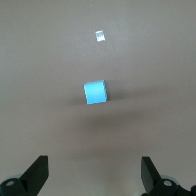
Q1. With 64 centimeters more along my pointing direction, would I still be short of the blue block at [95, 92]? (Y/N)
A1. N

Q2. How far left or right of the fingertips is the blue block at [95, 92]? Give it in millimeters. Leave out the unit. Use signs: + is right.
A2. -21

